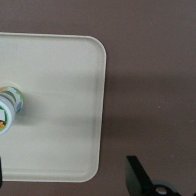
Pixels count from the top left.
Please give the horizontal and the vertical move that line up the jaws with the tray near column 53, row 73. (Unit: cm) left: 3.2 / up: 4.5
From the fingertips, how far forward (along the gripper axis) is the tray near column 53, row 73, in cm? 21.2
